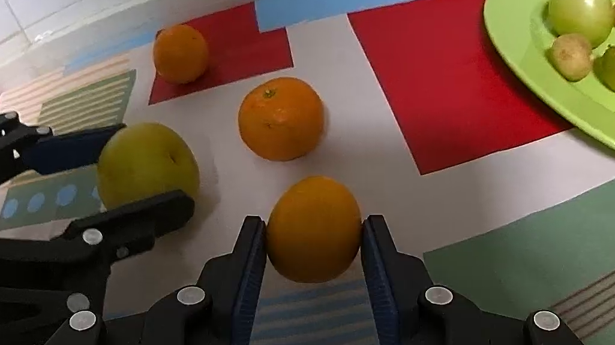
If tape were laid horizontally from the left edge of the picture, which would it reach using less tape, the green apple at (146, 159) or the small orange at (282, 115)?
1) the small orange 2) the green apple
2

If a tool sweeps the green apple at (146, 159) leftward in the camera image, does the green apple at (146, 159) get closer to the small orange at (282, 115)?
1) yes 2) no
2

